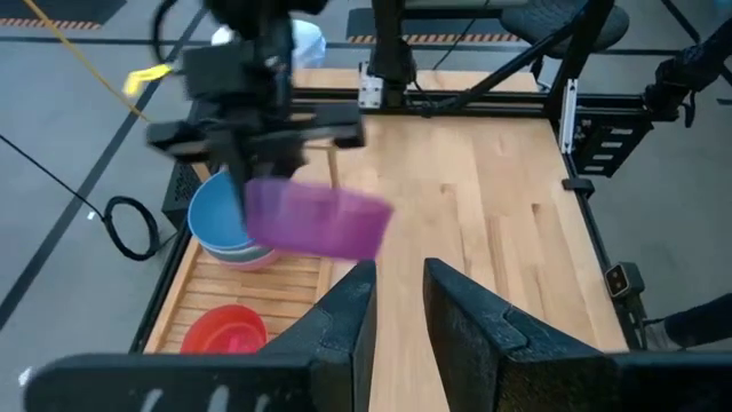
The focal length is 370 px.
The range from the camera to the spot at pixel x=74, y=28 is 276.1 cm.
The spot at pixel x=246, y=30 sits 29.8 cm from the camera.
In the real scene, the spot at pixel x=249, y=80 and the spot at pixel x=246, y=30 are separated by 5.5 cm, point to point.
As the crow flies, the spot at pixel x=240, y=339 to the spot at pixel x=403, y=191 is 39.4 cm.
Of the spot at pixel x=240, y=339 and the spot at pixel x=303, y=88, the one sitting further away is the spot at pixel x=303, y=88.
